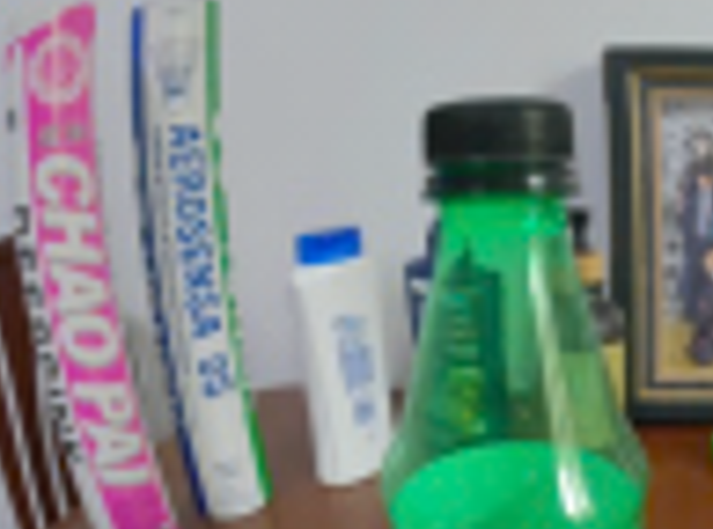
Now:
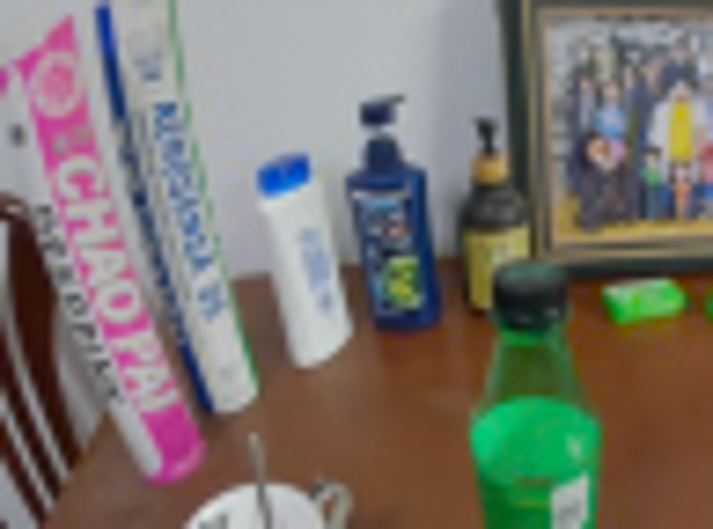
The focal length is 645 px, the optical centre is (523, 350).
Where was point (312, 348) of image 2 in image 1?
[342, 464]
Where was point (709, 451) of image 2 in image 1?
out of view
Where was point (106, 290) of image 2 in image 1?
[74, 321]
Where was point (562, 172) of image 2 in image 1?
[673, 291]
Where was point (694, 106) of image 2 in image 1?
out of view
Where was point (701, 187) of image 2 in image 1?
out of view
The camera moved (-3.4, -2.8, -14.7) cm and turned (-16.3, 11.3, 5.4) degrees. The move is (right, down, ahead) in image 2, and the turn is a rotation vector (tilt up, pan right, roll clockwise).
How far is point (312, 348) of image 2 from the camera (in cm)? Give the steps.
Match in image 1: (342, 464)
Lens distortion: too large to triangulate
Estimated depth ≈ 62.9 cm
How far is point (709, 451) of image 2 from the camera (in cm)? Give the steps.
Match in image 1: out of view, so can't triangulate
Estimated depth ≈ 51.4 cm
